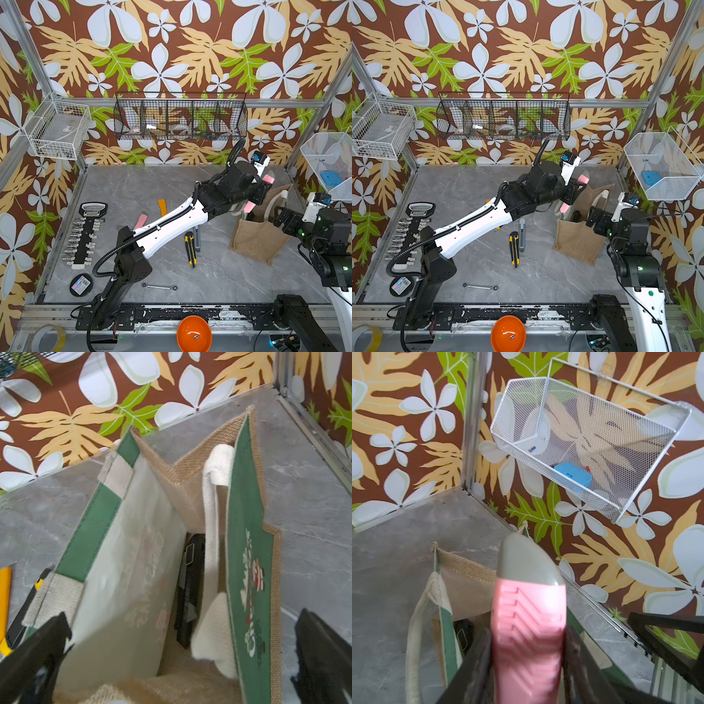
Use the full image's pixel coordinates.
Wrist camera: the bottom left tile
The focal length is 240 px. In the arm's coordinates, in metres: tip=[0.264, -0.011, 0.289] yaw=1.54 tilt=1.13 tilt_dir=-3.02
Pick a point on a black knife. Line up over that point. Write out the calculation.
Black knife: at (190, 583)
Spot straight below the gripper: (199, 642)
Error right in the image ~ -0.059 m
Error up in the image ~ 0.101 m
Image right, in the arm's axes = (cos(yaw), sin(yaw)) = (cos(1.54), sin(1.54)) = (0.031, 1.000)
Image up, in the arm's axes = (-sin(yaw), cos(yaw)) = (-1.000, 0.031)
Move = error right * image right + error up * image up = -0.059 * (0.031, 1.000) + 0.101 * (-1.000, 0.031) = (-0.103, -0.056) m
Target = tip + move = (0.264, -0.011) + (-0.103, -0.056) = (0.161, -0.067) m
Distance to move = sqrt((-0.103)**2 + (-0.056)**2) = 0.117 m
Already lined up (within 0.02 m)? 0.117 >= 0.02, so no
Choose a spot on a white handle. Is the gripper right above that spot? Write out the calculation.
White handle: at (213, 518)
Spot straight below the gripper: (199, 642)
Error right in the image ~ 0.013 m
Error up in the image ~ 0.074 m
Image right, in the arm's axes = (cos(yaw), sin(yaw)) = (cos(1.54), sin(1.54)) = (0.031, 1.000)
Image up, in the arm's axes = (-sin(yaw), cos(yaw)) = (-1.000, 0.031)
Move = error right * image right + error up * image up = 0.013 * (0.031, 1.000) + 0.074 * (-1.000, 0.031) = (-0.074, 0.015) m
Target = tip + move = (0.264, -0.011) + (-0.074, 0.015) = (0.190, 0.004) m
Distance to move = sqrt((-0.074)**2 + 0.015**2) = 0.076 m
Lined up (within 0.02 m)? 0.076 >= 0.02, so no
